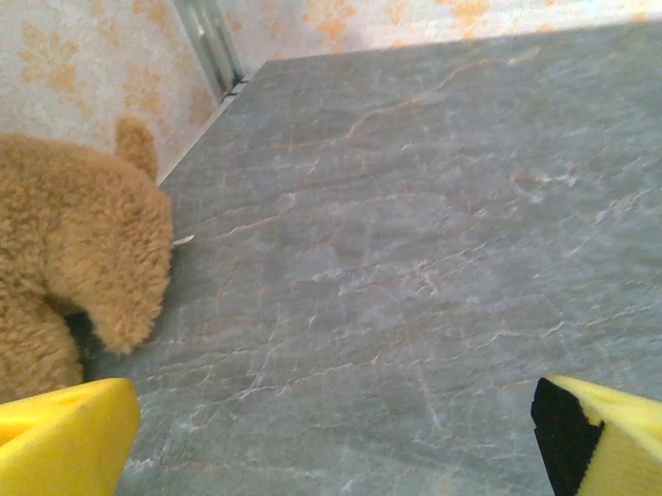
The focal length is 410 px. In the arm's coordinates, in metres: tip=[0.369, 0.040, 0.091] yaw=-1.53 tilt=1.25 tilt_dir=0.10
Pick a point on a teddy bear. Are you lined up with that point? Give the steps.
Teddy bear: pixel (86, 214)
Going straight down, the gripper lands at: (372, 495)
Gap right in the picture ≈ -0.128 m
Gap up in the picture ≈ 0.114 m
Picture right, in the arm's axes = (cos(yaw), sin(yaw)) = (cos(-1.53), sin(-1.53)) = (0.041, -0.999)
Picture up, in the arm's axes = (-sin(yaw), cos(yaw)) = (0.999, 0.041)
Move = gap right × picture right + gap up × picture up = -0.128 × (0.041, -0.999) + 0.114 × (0.999, 0.041) = (0.109, 0.133) m
Target = tip + move = (0.369, 0.040) + (0.109, 0.133) = (0.478, 0.173) m
Length of the move = √(0.109² + 0.133²) = 0.172 m
Lined up (within 0.02 m)? 0.172 ≥ 0.02, so no
